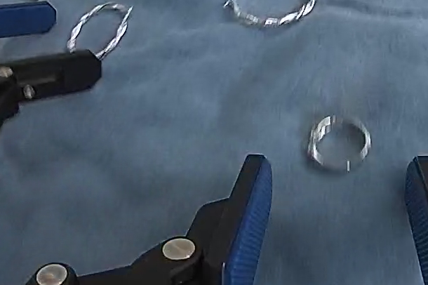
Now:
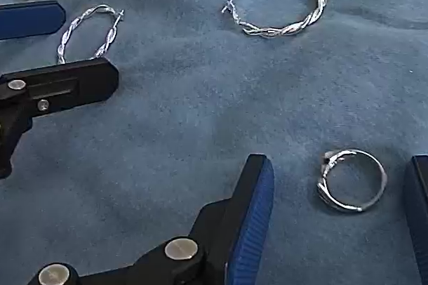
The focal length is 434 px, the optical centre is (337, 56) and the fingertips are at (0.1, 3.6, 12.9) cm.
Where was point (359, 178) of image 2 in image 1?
[345, 141]
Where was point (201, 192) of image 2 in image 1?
[206, 168]
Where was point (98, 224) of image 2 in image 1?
[112, 199]
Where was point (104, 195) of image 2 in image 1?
[119, 172]
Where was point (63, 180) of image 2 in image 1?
[79, 161]
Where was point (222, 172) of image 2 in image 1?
[226, 149]
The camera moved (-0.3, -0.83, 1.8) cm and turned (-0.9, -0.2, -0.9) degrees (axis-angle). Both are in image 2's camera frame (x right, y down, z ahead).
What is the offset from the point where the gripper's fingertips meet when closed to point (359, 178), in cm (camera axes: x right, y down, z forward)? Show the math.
Match in image 1: (345, 141)
Lens distortion: small
Corrected for the turn = (345, 141) rotated by (0.9, 0.2, 0.9) degrees = (345, 134)
Disparity in y = 134 - 178 = -44 px
Pixels from centre = 134 - 56 = 78 px
Depth = (focal length * move down - pixels from centre * move ahead) / disparity = (434 * (-0.83) - 78 * 1.8) / (-44) = (-360.22 - 140.4) / (-44) = -500.62 / (-44) = 11.4 cm
Right of the camera = (x - centre x) * depth / focal length = (359 - 337) * 11.4 / 434 = 0.6 cm
Down from the camera = (y - centre y) * depth / focal length = (178 - 56) * 11.4 / 434 = 3.2 cm
From the fingertips = (right, down, depth) - fingertips = (0.6, 3.2, 11.4) - (0.1, 3.6, 12.9) = (0.5, -0.4, -1.5) cm
Between the fingers? yes
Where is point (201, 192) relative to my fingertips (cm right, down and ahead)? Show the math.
Match in image 1: (206, 168)
Lens distortion: too large to triangulate
Estimated depth ≈ 12.7 cm
Right of the camera ≈ -4.3 cm
Down from the camera ≈ 4.3 cm
From the fingertips = (right, down, depth) - fingertips = (-4.3, 4.3, 12.7) - (0.1, 3.6, 12.9) = (-4.4, 0.7, -0.2) cm
Between the fingers? maybe
